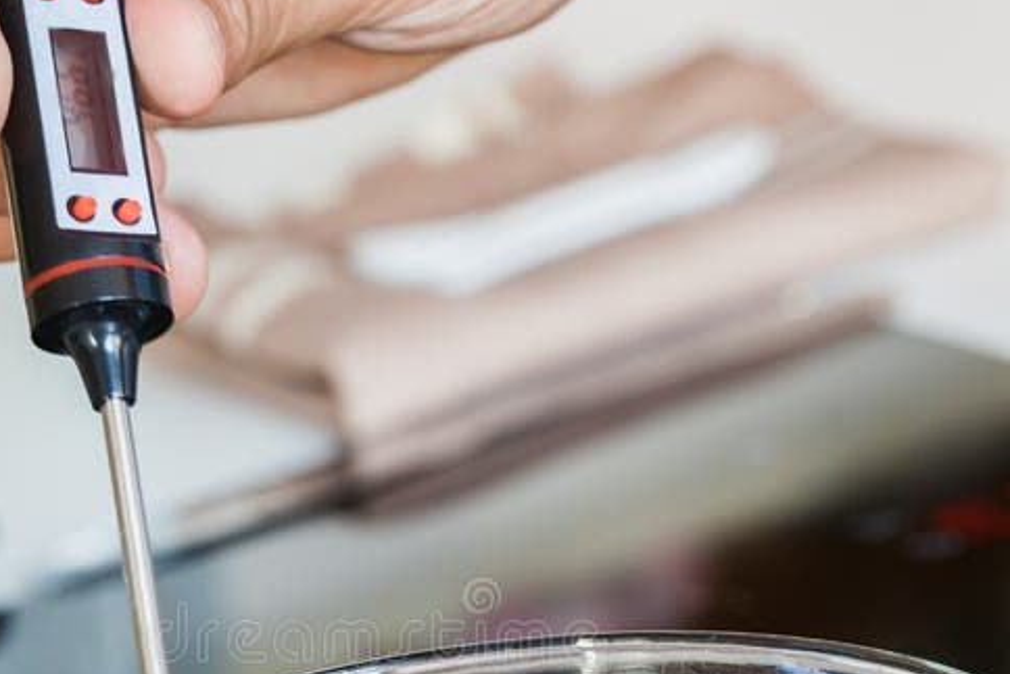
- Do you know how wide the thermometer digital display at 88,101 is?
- 0.8cm
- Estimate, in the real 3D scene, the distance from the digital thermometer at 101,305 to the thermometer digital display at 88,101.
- 3.3cm
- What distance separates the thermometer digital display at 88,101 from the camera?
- 52.4cm
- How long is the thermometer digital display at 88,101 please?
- 2.2cm
